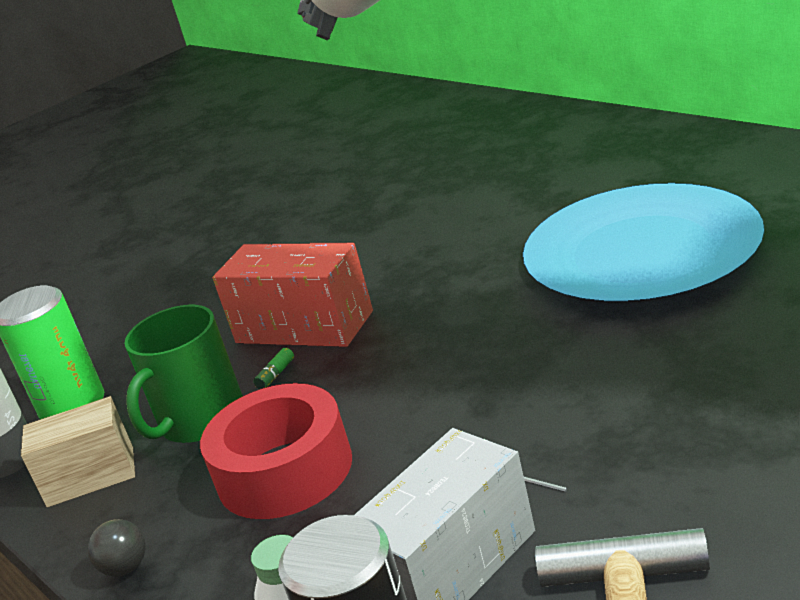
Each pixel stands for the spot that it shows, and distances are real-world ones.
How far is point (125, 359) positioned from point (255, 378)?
0.619ft

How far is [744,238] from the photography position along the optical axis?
1.056m

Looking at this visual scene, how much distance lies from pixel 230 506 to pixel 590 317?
0.368 metres

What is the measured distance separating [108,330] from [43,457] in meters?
0.297

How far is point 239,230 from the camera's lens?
4.487ft

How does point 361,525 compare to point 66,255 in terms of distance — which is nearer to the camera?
point 361,525

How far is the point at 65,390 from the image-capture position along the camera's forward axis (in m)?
1.048

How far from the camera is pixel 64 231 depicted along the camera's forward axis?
4.902ft

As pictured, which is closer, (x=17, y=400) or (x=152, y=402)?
(x=152, y=402)

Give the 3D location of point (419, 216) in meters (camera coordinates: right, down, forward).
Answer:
(0.022, -0.096, 1.287)

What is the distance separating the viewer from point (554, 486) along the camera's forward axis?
831 millimetres

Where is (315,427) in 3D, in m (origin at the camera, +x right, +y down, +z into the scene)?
(-0.067, 0.101, 0.886)

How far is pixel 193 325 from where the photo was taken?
1023 millimetres

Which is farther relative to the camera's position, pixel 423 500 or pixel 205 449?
pixel 205 449

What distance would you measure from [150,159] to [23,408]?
2.081 feet

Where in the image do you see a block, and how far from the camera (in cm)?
(78, 451), 94.3 cm

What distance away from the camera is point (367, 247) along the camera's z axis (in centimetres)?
124.9

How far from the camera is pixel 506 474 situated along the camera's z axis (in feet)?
2.488
